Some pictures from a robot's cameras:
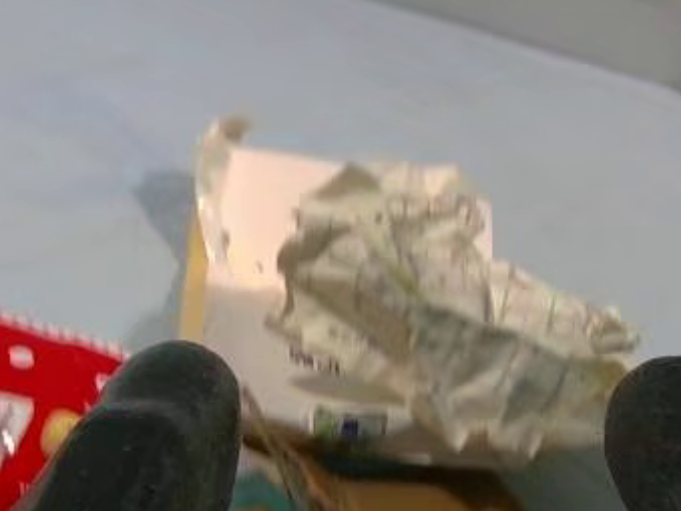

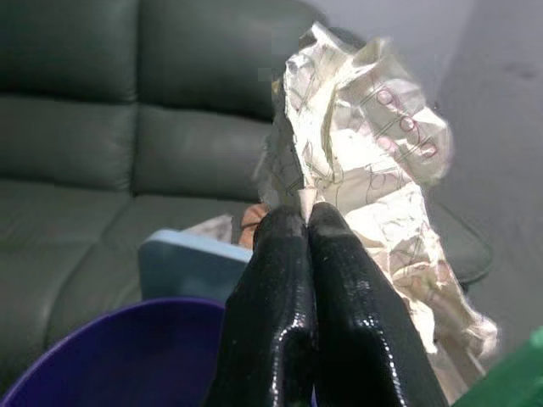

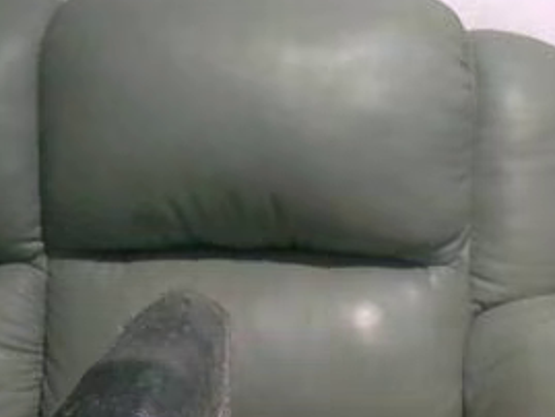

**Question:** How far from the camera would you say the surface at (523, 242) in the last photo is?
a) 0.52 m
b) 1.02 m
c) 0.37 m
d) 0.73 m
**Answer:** b)

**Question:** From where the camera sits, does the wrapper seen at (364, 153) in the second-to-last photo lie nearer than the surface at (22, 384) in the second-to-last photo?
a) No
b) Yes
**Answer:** b)

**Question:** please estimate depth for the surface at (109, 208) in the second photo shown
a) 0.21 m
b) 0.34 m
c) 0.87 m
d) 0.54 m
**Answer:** c)

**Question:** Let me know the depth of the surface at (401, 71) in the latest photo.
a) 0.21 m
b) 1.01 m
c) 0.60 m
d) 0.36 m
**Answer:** b)

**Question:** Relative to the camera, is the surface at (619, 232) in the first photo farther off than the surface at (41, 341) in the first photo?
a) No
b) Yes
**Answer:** b)

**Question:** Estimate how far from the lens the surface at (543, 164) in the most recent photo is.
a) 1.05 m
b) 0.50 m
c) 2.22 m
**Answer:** a)

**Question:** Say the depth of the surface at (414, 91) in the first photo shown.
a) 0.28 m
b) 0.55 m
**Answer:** b)

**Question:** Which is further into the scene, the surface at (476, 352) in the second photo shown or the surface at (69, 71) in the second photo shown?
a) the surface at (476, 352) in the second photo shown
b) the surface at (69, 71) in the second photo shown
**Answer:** b)

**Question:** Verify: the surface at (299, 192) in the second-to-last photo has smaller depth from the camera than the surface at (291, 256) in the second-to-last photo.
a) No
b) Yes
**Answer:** a)

